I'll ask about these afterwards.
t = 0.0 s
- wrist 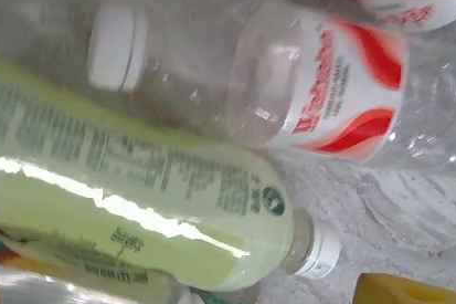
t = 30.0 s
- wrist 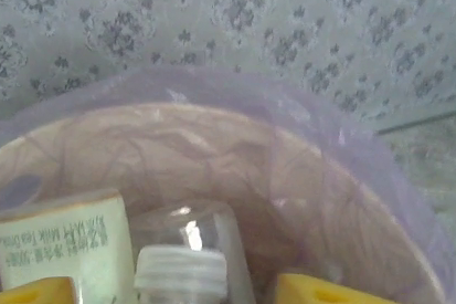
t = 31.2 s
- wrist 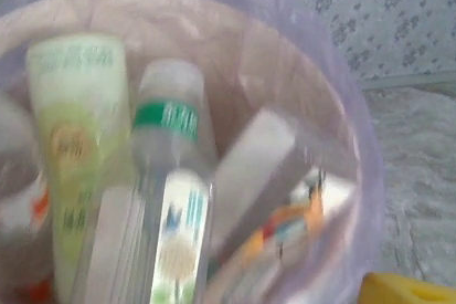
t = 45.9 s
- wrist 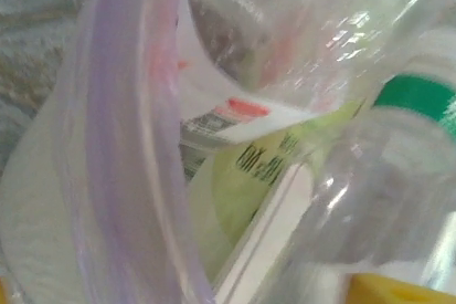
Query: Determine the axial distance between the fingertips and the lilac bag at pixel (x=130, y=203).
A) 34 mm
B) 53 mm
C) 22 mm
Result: C) 22 mm
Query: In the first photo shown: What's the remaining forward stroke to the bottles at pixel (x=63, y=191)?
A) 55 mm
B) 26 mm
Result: A) 55 mm
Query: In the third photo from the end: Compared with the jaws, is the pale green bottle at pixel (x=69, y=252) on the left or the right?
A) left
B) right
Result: A) left
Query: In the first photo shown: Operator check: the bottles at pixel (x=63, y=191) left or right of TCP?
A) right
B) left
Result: B) left
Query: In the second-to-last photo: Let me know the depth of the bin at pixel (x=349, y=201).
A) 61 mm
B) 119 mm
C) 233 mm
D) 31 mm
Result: C) 233 mm
